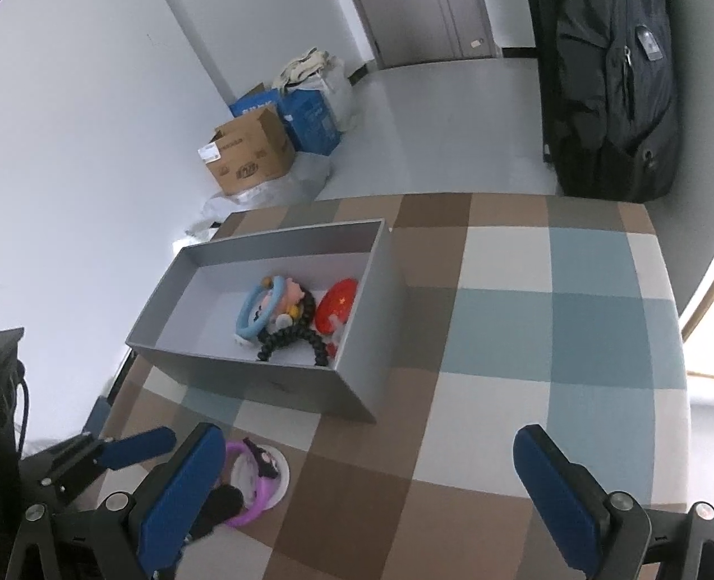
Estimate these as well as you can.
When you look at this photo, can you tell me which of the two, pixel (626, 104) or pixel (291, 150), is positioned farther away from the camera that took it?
Pixel (291, 150) is farther.
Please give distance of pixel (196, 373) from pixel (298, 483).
Around 9.6cm.
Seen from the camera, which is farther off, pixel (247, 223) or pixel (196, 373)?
That would be pixel (247, 223).
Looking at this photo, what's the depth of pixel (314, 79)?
About 122.8cm.
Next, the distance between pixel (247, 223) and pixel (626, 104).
The distance is about 44.2cm.
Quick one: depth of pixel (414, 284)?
Close to 23.5cm.
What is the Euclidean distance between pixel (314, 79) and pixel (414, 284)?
Approximately 133.6cm.
